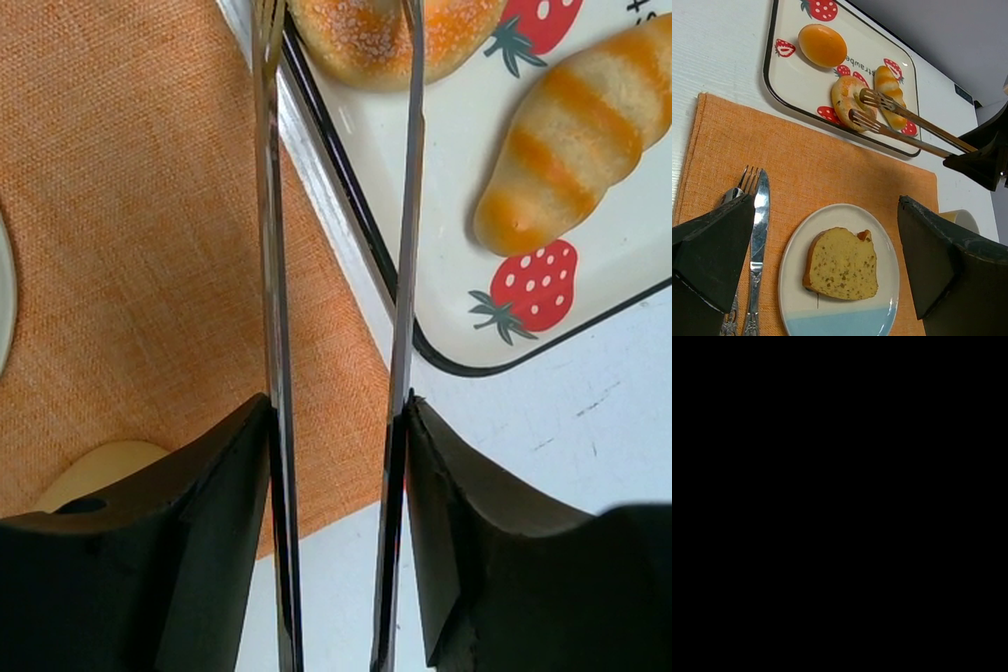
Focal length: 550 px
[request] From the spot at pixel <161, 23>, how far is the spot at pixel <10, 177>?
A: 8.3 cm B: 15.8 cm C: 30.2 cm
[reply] A
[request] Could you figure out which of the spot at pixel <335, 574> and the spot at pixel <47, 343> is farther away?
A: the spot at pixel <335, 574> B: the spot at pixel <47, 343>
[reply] A
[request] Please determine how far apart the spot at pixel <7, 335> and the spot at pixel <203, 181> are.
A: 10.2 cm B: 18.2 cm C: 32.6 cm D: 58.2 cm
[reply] A
